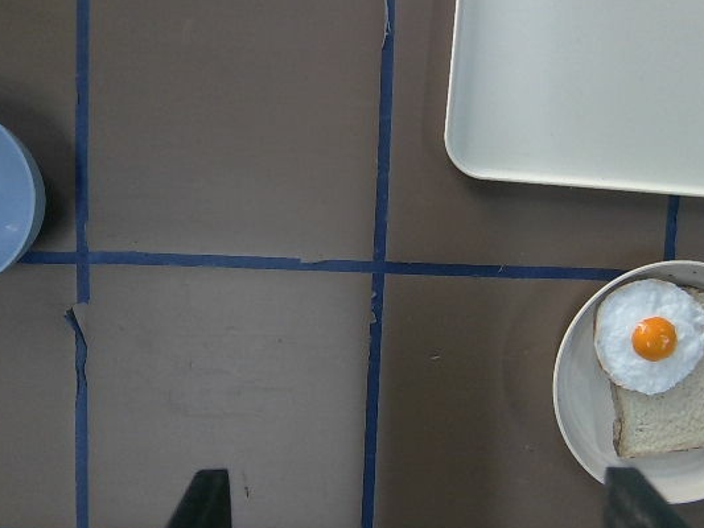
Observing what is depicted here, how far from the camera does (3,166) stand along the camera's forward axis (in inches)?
19.21

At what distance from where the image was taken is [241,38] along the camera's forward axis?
0.485m

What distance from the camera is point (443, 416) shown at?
51.2 centimetres

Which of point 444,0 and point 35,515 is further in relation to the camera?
point 35,515

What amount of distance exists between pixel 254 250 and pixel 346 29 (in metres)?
0.191

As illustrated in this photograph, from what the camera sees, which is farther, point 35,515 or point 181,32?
point 35,515

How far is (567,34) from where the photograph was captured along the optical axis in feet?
1.585

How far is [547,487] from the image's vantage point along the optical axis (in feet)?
1.699

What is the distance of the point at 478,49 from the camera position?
48.4 centimetres

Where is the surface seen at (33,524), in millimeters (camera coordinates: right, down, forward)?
(-269, 220, 521)

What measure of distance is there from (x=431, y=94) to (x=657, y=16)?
0.191 metres

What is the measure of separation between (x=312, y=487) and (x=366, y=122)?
308 mm

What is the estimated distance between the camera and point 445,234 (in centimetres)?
49.8

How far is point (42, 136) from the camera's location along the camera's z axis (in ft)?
1.614

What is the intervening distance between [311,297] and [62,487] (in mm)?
264

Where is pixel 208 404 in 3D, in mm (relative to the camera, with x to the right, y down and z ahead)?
(-120, 117, 511)

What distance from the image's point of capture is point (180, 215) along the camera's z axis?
1.632 feet

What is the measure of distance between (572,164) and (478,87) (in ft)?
0.322

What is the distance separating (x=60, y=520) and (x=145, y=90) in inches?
14.40

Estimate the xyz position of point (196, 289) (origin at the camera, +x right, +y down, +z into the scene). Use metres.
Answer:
(-0.127, 0.021, 0.503)
